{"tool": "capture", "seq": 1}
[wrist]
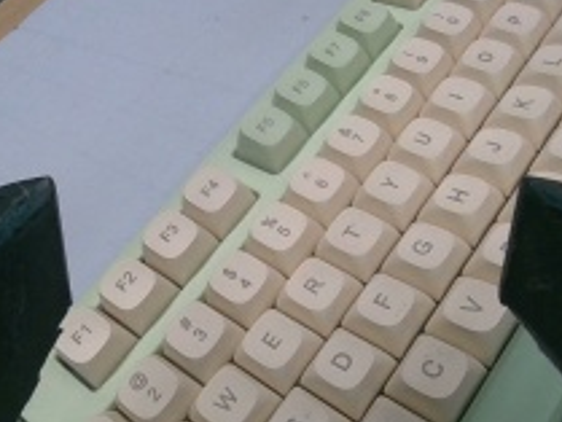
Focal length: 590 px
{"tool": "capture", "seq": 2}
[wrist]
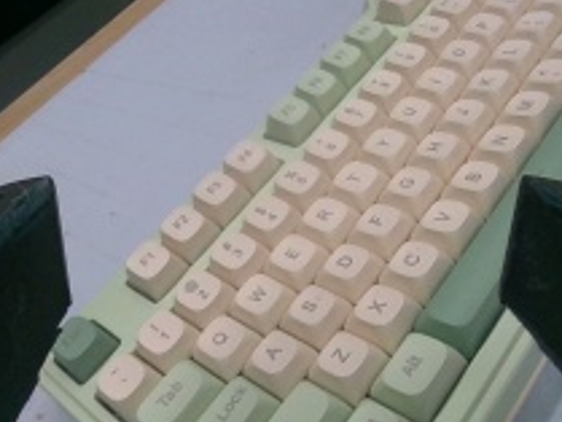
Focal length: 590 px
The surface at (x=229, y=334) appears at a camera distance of 18.2 cm.
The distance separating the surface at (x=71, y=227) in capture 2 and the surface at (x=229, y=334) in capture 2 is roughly 16.7 cm.
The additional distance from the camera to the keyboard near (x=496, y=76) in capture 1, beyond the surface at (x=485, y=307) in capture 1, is 4.6 cm.
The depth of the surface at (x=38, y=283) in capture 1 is 9.1 cm.
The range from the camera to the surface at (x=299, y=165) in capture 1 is 18.7 cm.
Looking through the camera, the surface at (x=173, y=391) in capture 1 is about 14.4 cm away.
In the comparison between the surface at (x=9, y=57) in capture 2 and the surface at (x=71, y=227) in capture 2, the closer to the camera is the surface at (x=71, y=227) in capture 2.
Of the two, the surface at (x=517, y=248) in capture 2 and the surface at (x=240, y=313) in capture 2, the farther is the surface at (x=240, y=313) in capture 2.
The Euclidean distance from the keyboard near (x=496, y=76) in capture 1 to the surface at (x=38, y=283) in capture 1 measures 15.0 cm.
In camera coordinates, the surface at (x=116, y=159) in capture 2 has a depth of 34.5 cm.
